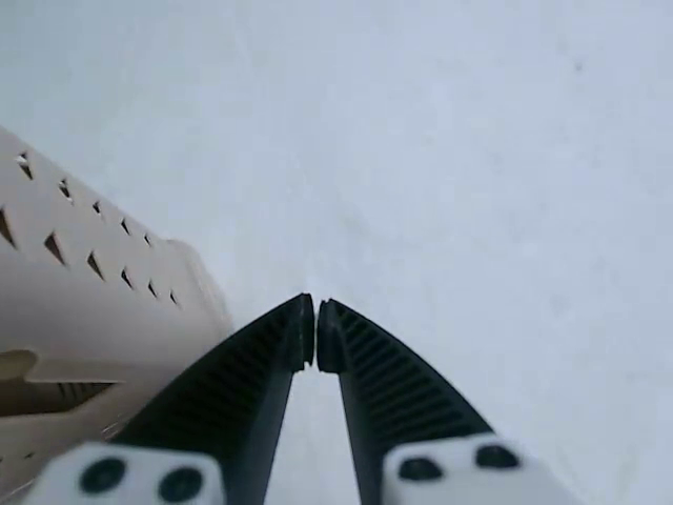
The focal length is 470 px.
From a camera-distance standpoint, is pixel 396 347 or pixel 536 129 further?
pixel 536 129

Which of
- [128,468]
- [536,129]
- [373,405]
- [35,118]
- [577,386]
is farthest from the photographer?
[35,118]

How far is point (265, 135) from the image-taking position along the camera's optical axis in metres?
0.250

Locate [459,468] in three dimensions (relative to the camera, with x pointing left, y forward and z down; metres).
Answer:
(-0.018, 0.076, 0.034)

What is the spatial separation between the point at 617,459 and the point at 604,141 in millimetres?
140

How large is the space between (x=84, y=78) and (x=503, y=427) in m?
0.288

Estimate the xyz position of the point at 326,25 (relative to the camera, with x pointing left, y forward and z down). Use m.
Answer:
(0.011, 0.266, -0.127)

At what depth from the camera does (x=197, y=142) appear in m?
0.254

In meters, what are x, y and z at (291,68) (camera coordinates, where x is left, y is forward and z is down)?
(0.030, 0.260, -0.101)

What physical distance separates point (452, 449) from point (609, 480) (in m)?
0.144

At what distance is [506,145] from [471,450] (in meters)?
0.183

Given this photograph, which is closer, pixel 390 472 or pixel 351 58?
pixel 390 472

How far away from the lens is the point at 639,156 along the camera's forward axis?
0.221 metres

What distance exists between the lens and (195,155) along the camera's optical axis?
25.2 centimetres

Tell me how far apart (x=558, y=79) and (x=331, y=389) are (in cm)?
18.8

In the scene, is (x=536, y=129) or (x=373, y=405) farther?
(x=536, y=129)

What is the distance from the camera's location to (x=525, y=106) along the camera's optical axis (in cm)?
23.6

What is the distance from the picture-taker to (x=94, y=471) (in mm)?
72

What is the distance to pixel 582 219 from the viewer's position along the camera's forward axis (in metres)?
0.216

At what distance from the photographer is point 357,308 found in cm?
21.7

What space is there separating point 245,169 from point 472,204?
11.6 centimetres

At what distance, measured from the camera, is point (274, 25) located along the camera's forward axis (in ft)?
0.887

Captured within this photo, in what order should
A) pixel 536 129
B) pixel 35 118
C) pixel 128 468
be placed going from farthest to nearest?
pixel 35 118 > pixel 536 129 > pixel 128 468
